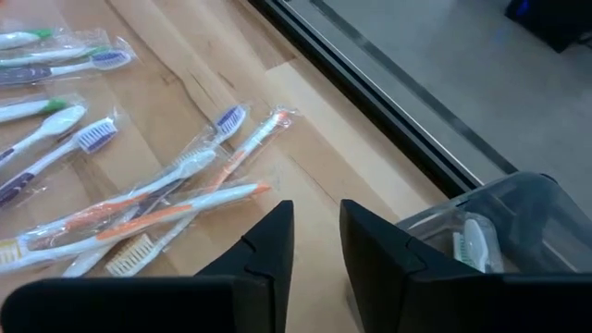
To centre the green-bristled toothbrush at <30, 38> in a zoomed-in view, which direction should the image itself be dragged, left or right? right
If the gripper's shell got scuffed by the blue-purple handle at <15, 185>, which side, left or right in the camera's view, would the scuff least likely be on? right
With y measured upward from the image's bottom edge, is the y of the green-bristled toothbrush at <30, 38> less than the y of the blue-purple handle at <15, 185>? no
